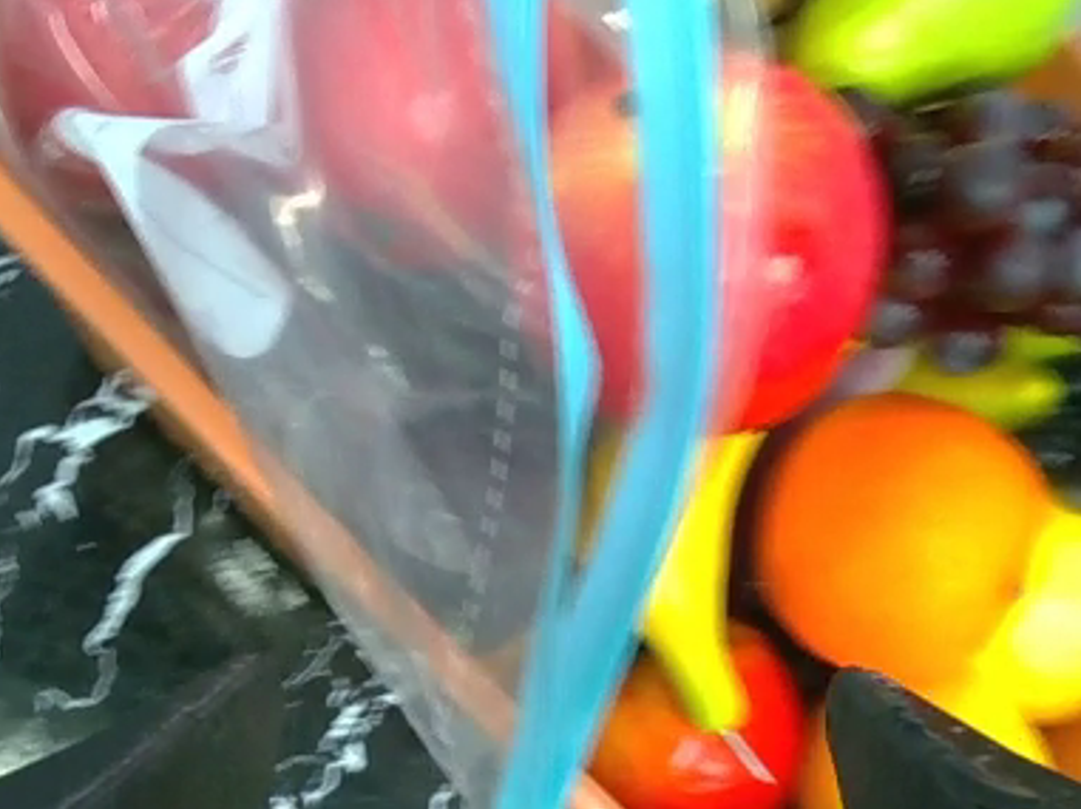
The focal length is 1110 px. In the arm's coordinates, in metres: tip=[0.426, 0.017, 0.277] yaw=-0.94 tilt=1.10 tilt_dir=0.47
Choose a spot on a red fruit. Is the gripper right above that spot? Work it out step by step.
Red fruit: at (682, 779)
Going straight down, the gripper lands at: (330, 743)
Error right in the picture: about 0.076 m
Error up in the picture: about -0.011 m
Picture right, in the arm's axes = (cos(yaw), sin(yaw)) = (cos(-0.94), sin(-0.94)) = (0.590, -0.808)
Picture up, in the arm's axes = (-sin(yaw), cos(yaw)) = (0.808, 0.590)
Move = error right * picture right + error up * picture up = 0.076 * (0.590, -0.808) + (-0.011) * (0.808, 0.590) = (0.036, -0.068) m
Goal = tip + move = (0.426, 0.017) + (0.036, -0.068) = (0.462, -0.051) m
Distance to move = sqrt(0.036^2 + (-0.068)^2) = 0.077 m
Lined up (within 0.02 m)? 0.077 >= 0.02, so no
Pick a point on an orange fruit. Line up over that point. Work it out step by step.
Orange fruit: at (900, 509)
Going straight down, the gripper lands at: (330, 743)
Error right in the picture: about 0.115 m
Error up in the picture: about 0.054 m
Picture right, in the arm's axes = (cos(yaw), sin(yaw)) = (cos(-0.94), sin(-0.94)) = (0.590, -0.808)
Picture up, in the arm's axes = (-sin(yaw), cos(yaw)) = (0.808, 0.590)
Move = error right * picture right + error up * picture up = 0.115 * (0.590, -0.808) + 0.054 * (0.808, 0.590) = (0.111, -0.061) m
Goal = tip + move = (0.426, 0.017) + (0.111, -0.061) = (0.537, -0.044) m
Distance to move = sqrt(0.111^2 + (-0.061)^2) = 0.127 m
Already lined up (within 0.02 m)? 0.127 >= 0.02, so no
